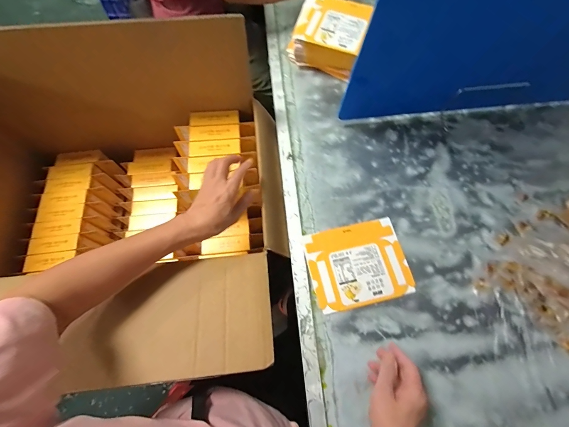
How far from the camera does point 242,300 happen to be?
16.54 inches

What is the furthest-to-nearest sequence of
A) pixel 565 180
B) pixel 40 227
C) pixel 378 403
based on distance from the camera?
pixel 40 227, pixel 565 180, pixel 378 403

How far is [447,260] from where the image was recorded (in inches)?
19.39

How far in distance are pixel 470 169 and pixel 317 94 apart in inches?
14.25

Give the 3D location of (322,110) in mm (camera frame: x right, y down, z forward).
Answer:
(85, -229, 619)

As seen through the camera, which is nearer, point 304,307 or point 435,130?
point 304,307

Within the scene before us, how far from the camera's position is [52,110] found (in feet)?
2.026

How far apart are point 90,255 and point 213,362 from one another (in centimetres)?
21.9

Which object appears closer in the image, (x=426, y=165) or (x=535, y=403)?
(x=535, y=403)

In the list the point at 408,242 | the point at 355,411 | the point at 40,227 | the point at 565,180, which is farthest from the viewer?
the point at 40,227

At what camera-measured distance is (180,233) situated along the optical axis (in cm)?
41.5

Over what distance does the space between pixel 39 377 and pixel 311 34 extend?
0.689 metres

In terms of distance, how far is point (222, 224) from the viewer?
440 mm

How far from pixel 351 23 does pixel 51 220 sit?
806 mm

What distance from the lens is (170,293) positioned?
1.423 ft

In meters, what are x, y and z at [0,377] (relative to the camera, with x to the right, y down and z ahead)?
(-0.234, 0.135, 0.228)

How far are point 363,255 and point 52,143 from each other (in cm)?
77.7

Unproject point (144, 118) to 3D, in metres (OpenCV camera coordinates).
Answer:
(-0.340, -0.232, 0.675)

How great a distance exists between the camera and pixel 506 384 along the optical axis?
42.7cm

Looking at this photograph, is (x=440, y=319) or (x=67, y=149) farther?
(x=67, y=149)

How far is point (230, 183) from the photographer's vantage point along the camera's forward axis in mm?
442

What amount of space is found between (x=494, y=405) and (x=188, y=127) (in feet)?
2.378

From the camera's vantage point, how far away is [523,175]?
565 mm
